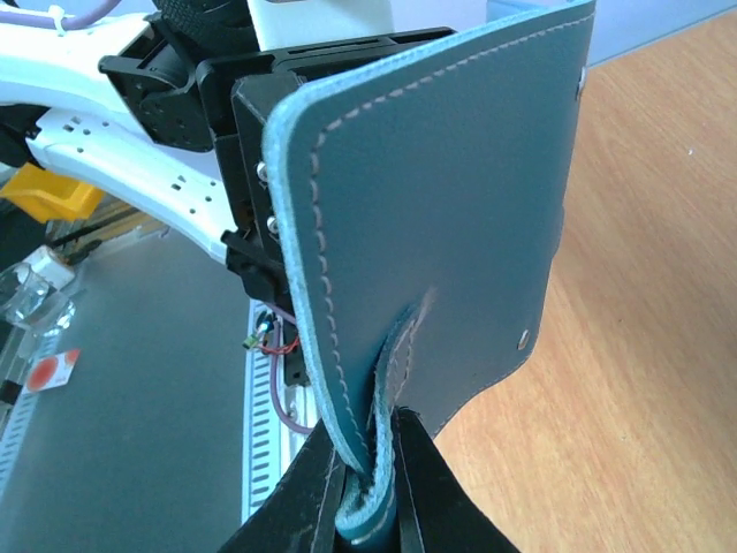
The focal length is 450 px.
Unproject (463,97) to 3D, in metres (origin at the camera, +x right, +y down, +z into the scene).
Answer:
(0.017, -0.030, 0.078)

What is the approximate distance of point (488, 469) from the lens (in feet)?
1.190

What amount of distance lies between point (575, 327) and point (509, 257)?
0.322 metres

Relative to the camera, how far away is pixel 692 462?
317 mm

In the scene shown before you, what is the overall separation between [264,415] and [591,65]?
0.615 metres

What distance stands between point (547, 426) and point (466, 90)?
0.352m

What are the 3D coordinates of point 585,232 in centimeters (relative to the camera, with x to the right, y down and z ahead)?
(22.3, -4.1, 45.6)

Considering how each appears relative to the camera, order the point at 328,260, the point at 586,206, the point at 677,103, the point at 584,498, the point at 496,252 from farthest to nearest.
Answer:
1. the point at 677,103
2. the point at 586,206
3. the point at 584,498
4. the point at 496,252
5. the point at 328,260

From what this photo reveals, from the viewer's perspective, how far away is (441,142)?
0.079 metres

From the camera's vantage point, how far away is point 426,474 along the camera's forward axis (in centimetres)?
6.5

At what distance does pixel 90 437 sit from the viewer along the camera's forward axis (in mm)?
542

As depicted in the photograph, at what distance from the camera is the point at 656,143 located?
48.8 centimetres

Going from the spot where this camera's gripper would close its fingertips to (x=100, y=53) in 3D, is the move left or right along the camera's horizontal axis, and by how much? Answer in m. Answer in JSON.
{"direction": "left", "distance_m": 0.158}

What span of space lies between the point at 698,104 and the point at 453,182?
1.869 ft

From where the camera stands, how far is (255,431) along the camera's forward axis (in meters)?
0.460

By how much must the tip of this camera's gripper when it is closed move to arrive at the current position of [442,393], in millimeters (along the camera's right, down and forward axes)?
(22, 1, 36)

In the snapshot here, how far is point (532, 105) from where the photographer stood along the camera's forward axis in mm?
97

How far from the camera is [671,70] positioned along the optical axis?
543 millimetres

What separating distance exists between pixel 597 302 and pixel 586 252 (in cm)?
5.7

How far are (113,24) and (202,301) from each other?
15.26 inches

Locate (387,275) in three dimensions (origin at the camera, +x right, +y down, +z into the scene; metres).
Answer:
(0.004, 0.001, 0.082)

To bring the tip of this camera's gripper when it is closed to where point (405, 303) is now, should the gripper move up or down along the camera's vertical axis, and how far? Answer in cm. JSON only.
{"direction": "up", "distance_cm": 2.8}

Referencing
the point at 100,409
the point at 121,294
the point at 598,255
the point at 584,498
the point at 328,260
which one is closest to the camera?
the point at 328,260

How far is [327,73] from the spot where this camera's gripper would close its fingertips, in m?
0.109

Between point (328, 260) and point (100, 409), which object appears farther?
point (100, 409)

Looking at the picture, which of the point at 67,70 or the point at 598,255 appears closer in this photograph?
the point at 67,70

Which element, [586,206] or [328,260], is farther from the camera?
[586,206]
